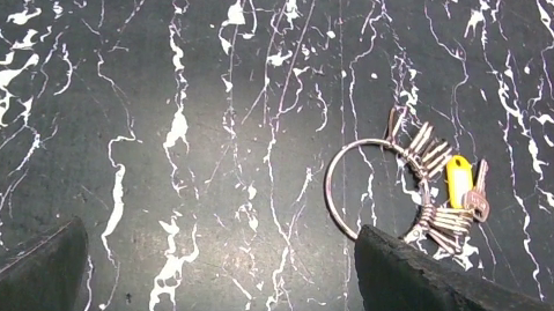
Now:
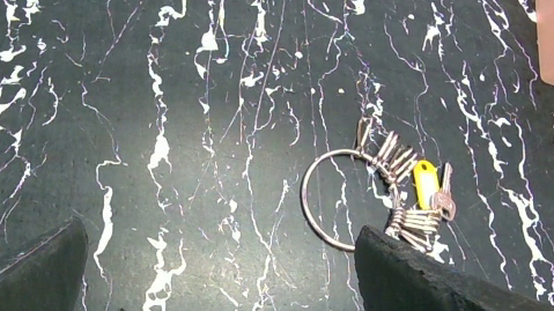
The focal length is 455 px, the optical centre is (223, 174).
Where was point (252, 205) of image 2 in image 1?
[272, 192]
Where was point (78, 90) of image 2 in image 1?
[93, 59]
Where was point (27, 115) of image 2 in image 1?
[38, 82]
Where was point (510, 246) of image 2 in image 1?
[545, 253]
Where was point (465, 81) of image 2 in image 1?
[508, 73]
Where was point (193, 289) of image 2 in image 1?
[205, 278]
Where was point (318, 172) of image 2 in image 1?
[344, 162]
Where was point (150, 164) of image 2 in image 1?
[167, 143]
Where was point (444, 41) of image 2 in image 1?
[489, 28]
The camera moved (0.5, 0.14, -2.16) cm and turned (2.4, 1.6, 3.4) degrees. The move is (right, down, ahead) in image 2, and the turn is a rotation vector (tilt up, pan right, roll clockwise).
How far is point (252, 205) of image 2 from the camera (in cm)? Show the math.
Same point in image 1: (272, 192)
Lens distortion: small
Without the rotation = (272, 192) rotated by (-2.4, -1.6, -3.4) degrees = (261, 208)
Disparity in x = 261 - 252 = 9 px, too small to triangulate
Depth ≈ 34.3 cm
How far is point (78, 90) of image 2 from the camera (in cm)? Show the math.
Same point in image 1: (93, 59)
Lens distortion: small
Without the rotation = (93, 59) rotated by (-2.4, -1.6, -3.4) degrees = (74, 86)
Disparity in x = 74 - 78 = -4 px, too small to triangulate
Depth ≈ 34.5 cm
